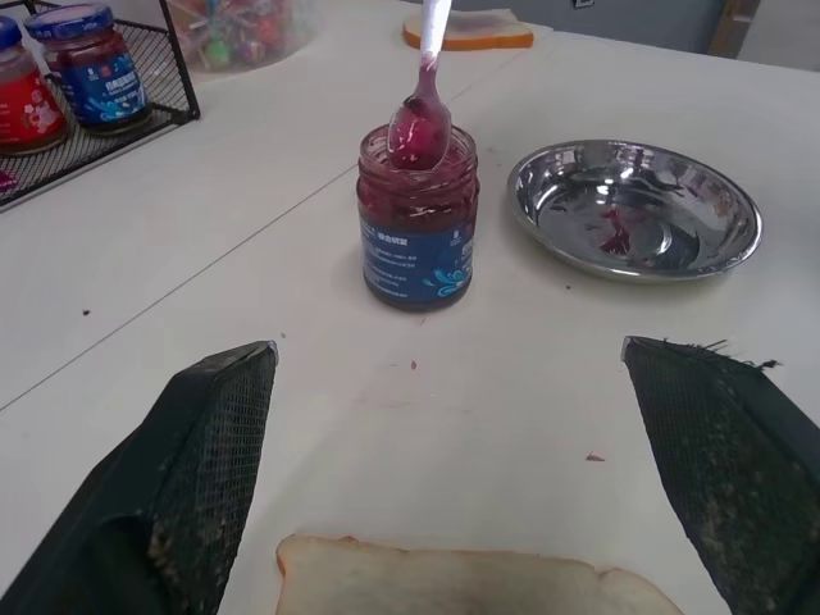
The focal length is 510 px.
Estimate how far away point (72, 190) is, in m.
0.35
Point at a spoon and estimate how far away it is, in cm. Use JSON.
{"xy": [423, 100], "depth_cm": 20.8}
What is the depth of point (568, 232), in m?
0.30
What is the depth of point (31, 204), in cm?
33.6
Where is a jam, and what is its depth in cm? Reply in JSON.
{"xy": [415, 173], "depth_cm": 20.8}
